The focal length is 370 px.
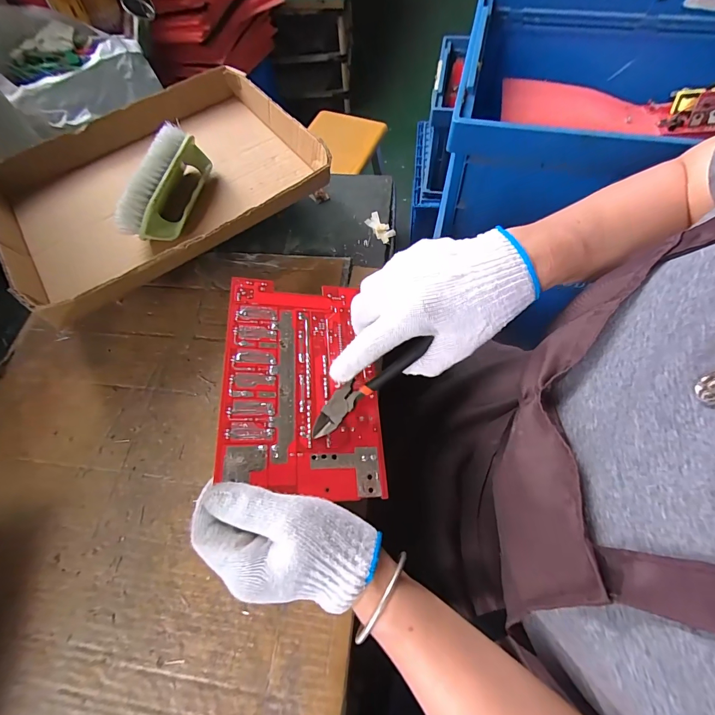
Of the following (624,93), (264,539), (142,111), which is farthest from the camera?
(624,93)

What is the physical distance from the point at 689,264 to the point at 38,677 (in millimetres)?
504

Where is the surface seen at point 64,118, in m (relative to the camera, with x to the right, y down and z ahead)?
(-0.596, -0.486, 0.752)

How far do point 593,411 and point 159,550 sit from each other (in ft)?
1.108

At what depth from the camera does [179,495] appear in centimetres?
32.7

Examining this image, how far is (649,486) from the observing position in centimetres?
15.3

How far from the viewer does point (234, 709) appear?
0.852 feet

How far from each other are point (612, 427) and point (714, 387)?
0.044 metres

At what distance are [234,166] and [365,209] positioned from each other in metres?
0.161

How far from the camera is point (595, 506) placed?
168 mm

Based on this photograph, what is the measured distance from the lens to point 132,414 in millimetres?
363

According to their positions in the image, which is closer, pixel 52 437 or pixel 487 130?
pixel 52 437

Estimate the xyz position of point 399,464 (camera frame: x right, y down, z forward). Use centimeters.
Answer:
(5.2, 13.2, 45.4)

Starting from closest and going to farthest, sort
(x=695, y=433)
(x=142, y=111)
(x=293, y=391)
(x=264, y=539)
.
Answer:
1. (x=695, y=433)
2. (x=264, y=539)
3. (x=293, y=391)
4. (x=142, y=111)

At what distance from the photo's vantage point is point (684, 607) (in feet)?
0.408

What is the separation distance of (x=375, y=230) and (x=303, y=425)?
276mm

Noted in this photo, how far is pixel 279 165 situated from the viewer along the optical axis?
421 mm

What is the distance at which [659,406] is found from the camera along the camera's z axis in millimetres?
162

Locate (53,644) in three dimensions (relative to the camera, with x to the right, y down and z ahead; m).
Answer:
(-0.232, 0.219, 0.282)

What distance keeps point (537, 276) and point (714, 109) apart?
0.587 metres

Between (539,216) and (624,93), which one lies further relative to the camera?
(624,93)

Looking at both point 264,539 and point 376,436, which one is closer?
point 264,539

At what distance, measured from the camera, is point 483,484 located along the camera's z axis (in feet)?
1.300
